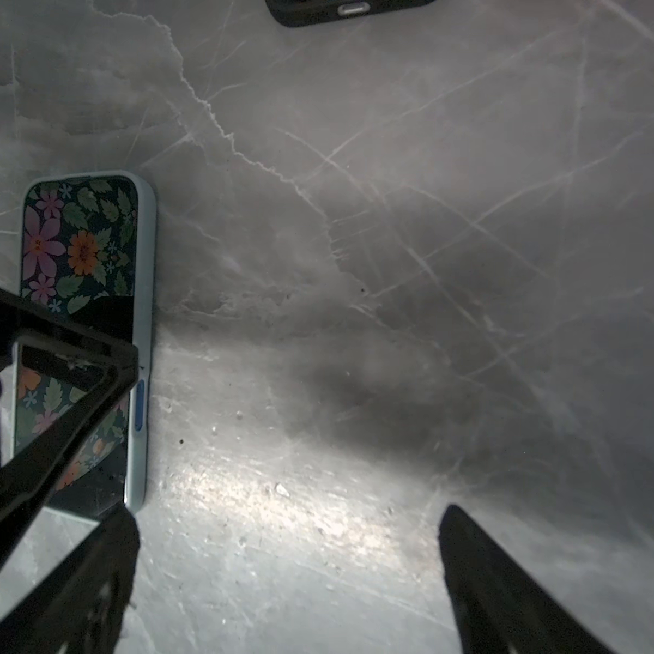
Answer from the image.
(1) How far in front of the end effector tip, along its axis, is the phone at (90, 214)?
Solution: 11.5 cm
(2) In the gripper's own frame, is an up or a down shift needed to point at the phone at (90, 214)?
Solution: up
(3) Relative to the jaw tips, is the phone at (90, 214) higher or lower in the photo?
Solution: higher
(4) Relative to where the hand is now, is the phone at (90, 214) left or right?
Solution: left
